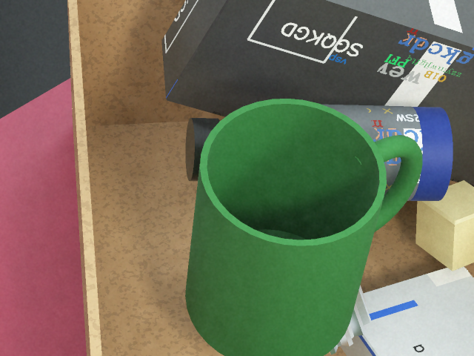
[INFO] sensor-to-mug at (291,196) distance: 72 cm
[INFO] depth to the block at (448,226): 77 cm
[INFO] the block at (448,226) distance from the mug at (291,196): 10 cm
